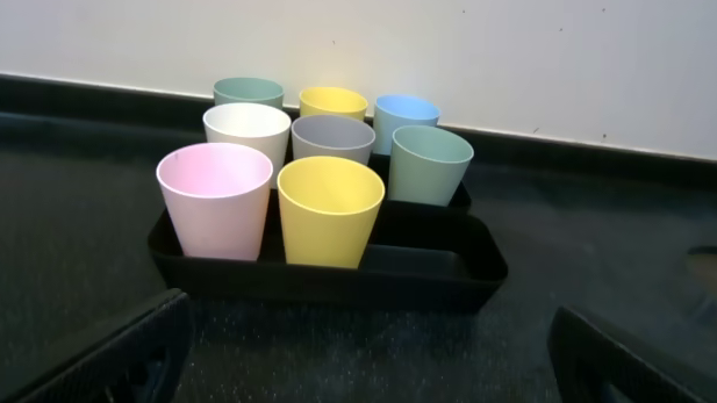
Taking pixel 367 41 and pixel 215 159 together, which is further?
pixel 367 41

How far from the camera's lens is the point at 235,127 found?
14.38 inches

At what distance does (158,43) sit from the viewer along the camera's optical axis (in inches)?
18.21

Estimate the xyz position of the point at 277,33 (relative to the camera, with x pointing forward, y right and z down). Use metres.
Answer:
(0.462, -0.100, -0.208)

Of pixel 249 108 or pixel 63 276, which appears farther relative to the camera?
pixel 249 108

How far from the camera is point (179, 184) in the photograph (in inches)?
10.63

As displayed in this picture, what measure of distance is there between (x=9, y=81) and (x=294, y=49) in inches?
14.46

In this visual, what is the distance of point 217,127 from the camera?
355 millimetres

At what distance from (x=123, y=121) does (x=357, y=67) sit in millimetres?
322

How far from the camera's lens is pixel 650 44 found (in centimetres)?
47.7

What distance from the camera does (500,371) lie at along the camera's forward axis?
0.260m

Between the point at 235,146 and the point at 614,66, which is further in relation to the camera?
the point at 614,66

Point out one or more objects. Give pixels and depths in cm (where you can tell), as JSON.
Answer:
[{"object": "yellow cup", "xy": [330, 208]}, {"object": "pink cup", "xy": [215, 198], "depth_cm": 22.9}, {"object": "tray", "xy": [429, 279], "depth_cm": 26.8}]

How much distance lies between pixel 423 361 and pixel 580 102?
442mm

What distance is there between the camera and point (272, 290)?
0.897ft

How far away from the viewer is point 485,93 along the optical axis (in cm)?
51.0

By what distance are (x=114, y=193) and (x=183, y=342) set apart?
0.343 metres

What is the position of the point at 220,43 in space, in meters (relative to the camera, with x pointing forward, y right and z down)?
(0.465, -0.172, -0.197)
